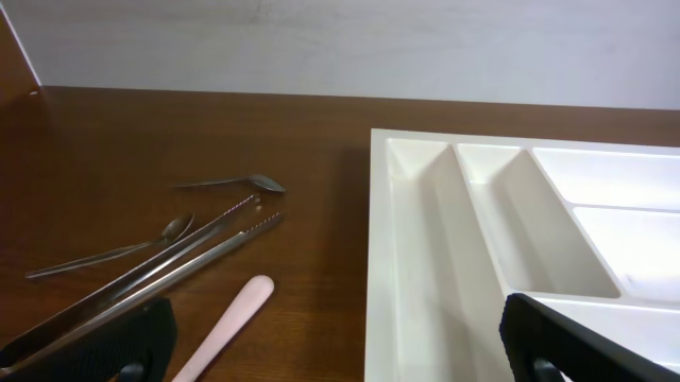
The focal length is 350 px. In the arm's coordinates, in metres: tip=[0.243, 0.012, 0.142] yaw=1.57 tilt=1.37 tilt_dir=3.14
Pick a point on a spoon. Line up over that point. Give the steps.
Spoon: at (175, 229)
Going straight down, the gripper lands: below the image
Gap right in the image ≈ -0.157 m
Gap up in the image ≈ 0.188 m
Image right, in the arm's axes = (cos(yaw), sin(yaw)) = (cos(1.57), sin(1.57)) = (0.001, 1.000)
Image up, in the arm's axes = (-sin(yaw), cos(yaw)) = (-1.000, 0.001)
Move = gap right · image right + gap up · image up = -0.157 · (0.001, 1.000) + 0.188 · (-1.000, 0.001) = (-0.188, -0.157) m
Goal = tip + move = (0.243, 0.012) + (-0.188, -0.157) = (0.055, -0.145) m
Length of the move = √((-0.188)² + (-0.157)²) = 0.245 m
Lined up already (within 0.02 m)? 0.245 ≥ 0.02, so no
